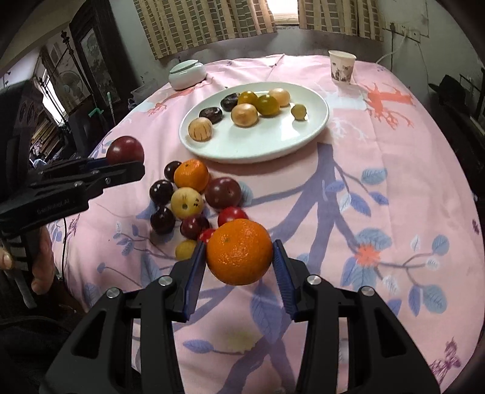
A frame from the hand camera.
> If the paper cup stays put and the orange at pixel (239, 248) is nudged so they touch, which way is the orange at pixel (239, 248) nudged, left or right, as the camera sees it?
Right.
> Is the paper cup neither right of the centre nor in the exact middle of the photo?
No.
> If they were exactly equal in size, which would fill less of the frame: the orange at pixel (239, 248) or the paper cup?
The paper cup.
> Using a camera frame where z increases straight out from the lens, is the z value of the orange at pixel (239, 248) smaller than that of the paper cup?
Yes.
